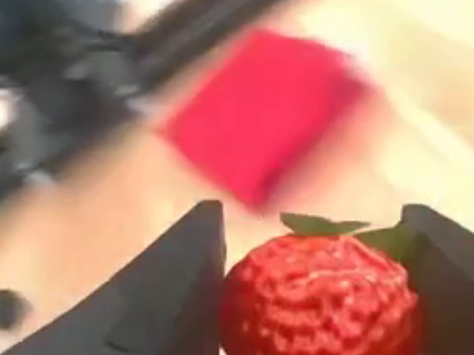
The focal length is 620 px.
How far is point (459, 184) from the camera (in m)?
0.328
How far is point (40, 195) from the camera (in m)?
0.516
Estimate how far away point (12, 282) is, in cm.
46.3
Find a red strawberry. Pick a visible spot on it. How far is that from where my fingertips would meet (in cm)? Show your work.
Where the fingertips would meet: pixel (319, 242), depth ~ 10.9 cm
Red strawberry: pixel (323, 337), depth ~ 8.2 cm
Forward = object depth - fingertip depth = 8.2 - 10.9 = -2.7 cm
Right of the fingertips ~ -0.2 cm
Down from the fingertips ~ 0.8 cm
Distance = sqrt(forward**2 + right**2 + down**2) = sqrt((-2.7)**2 + (-0.2)**2 + 0.8**2) = 2.8 cm
